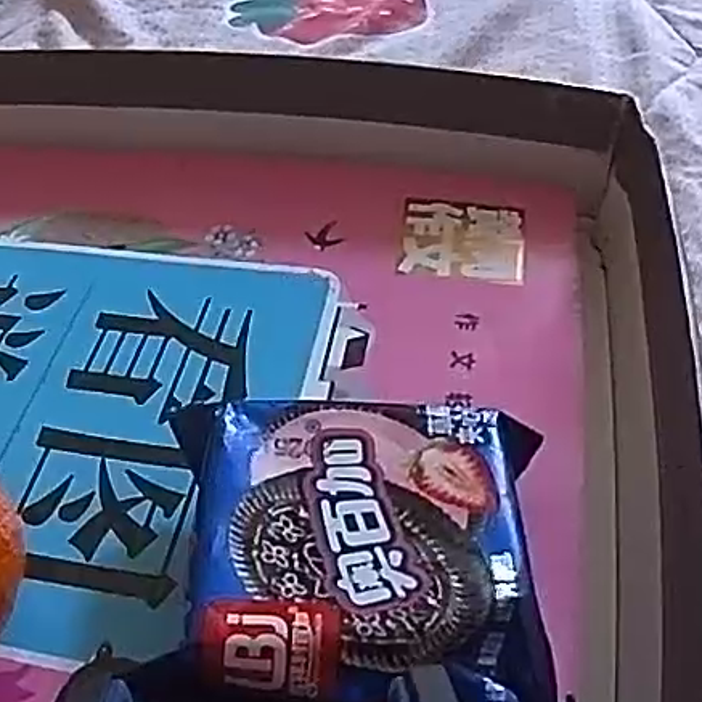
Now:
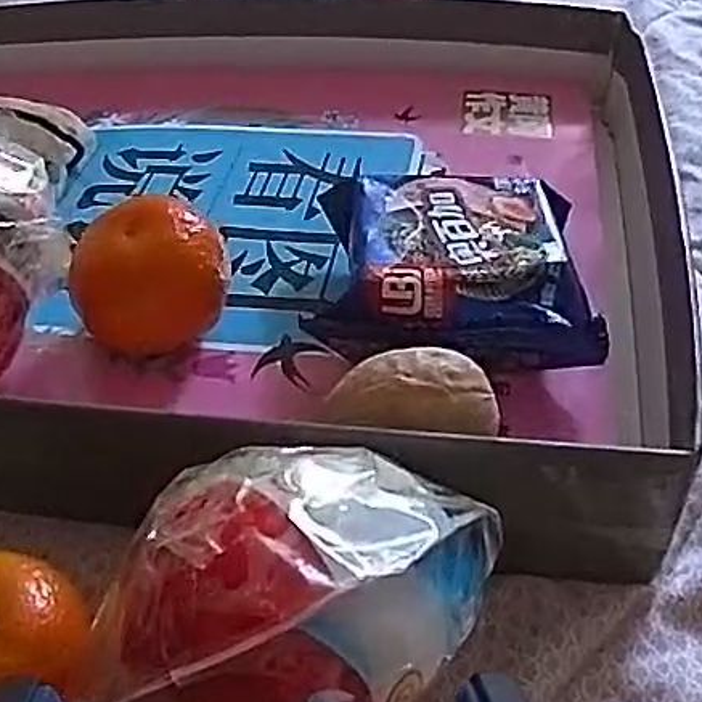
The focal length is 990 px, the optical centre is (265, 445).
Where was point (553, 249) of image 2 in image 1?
[503, 569]
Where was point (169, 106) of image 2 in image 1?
[14, 209]
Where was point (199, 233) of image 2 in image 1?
out of view
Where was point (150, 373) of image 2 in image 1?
out of view
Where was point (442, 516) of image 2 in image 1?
out of view
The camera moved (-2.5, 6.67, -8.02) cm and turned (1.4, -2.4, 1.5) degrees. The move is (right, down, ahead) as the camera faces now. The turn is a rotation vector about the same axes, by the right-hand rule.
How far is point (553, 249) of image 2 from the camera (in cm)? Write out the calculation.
Same point in image 1: (503, 569)
Lens distortion: too large to triangulate
Estimated depth ≈ 22.2 cm
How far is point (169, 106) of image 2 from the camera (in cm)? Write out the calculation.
Same point in image 1: (14, 209)
Lens distortion: too large to triangulate
Estimated depth ≈ 34.5 cm
